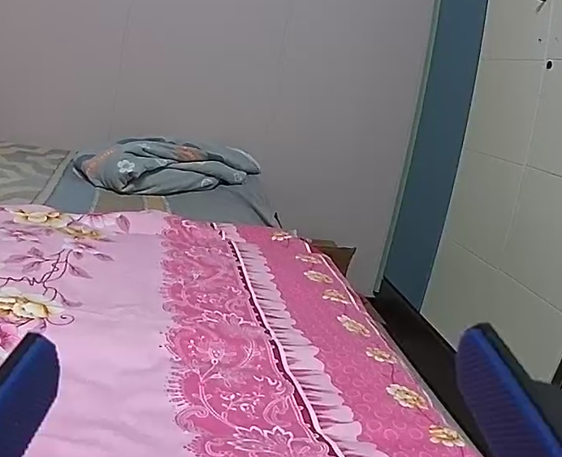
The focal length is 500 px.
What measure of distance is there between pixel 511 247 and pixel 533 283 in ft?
0.491

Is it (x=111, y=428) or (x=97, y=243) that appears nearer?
(x=111, y=428)

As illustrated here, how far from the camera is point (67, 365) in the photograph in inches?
18.16

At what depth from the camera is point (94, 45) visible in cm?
169.8

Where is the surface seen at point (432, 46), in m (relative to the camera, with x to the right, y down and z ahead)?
(0.634, -0.739, 1.900)

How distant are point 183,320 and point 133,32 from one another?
1.456 m

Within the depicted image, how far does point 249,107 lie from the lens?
188.0cm

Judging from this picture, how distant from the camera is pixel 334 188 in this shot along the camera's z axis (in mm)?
2035

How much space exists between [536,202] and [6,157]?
1650mm

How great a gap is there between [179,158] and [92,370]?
3.490 ft

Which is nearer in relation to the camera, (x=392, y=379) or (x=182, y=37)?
(x=392, y=379)

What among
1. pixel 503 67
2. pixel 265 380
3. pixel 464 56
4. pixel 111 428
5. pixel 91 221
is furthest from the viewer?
pixel 464 56

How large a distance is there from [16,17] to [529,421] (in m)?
2.032

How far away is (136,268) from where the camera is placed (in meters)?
0.736

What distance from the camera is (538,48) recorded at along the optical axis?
125.6 centimetres

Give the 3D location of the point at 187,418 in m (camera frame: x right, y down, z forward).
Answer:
(-0.085, 0.176, 0.433)

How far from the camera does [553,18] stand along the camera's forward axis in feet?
3.901

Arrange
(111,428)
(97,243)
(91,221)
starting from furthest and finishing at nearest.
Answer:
1. (91,221)
2. (97,243)
3. (111,428)

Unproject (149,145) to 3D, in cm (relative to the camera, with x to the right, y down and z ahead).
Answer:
(-38.6, -23.9, 141.3)

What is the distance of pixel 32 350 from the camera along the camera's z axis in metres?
0.097

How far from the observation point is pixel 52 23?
1.638m

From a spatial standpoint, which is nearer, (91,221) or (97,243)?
(97,243)

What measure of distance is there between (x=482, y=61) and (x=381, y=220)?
82.4 centimetres
